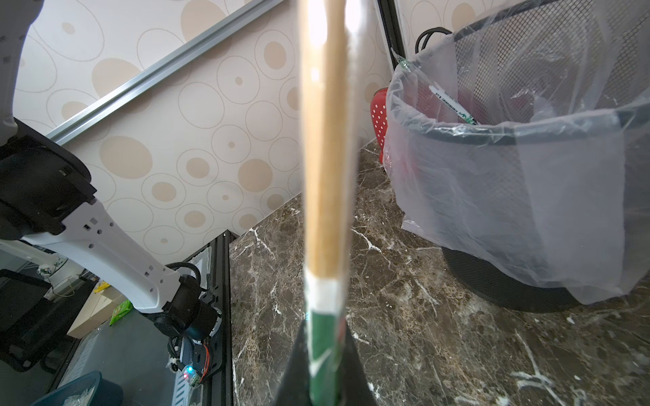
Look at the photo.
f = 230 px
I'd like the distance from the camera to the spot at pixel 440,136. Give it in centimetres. Approximately 16.6 centimetres.
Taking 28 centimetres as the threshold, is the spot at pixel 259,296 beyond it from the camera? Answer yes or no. Yes.
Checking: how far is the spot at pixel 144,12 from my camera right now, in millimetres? Approximately 470 millimetres.
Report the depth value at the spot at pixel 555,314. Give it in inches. Approximately 10.8 inches.
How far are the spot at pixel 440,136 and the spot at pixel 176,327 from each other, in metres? Approximately 0.504 metres.
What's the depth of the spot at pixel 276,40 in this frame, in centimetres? Approximately 57.3 centimetres.
